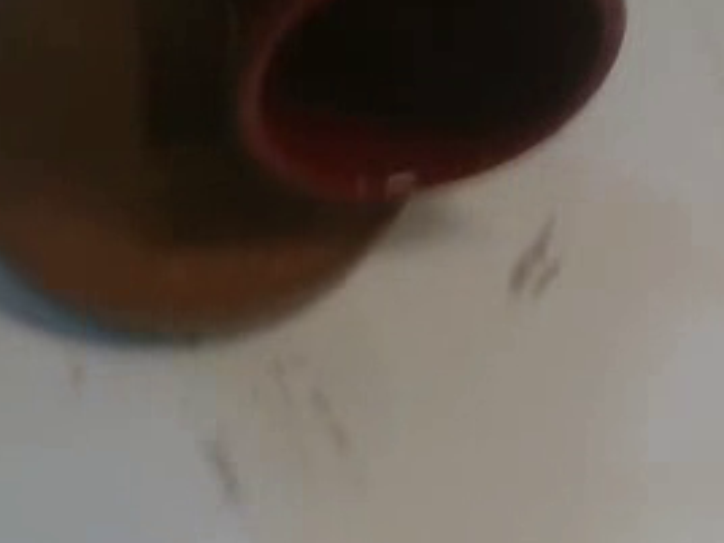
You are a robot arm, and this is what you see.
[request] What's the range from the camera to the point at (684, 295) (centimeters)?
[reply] 48 centimeters
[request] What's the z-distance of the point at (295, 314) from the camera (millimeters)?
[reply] 460 millimeters
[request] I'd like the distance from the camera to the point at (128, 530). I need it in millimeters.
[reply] 426 millimeters
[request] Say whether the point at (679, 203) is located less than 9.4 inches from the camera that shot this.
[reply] no
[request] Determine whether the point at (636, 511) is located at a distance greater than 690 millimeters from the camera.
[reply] no
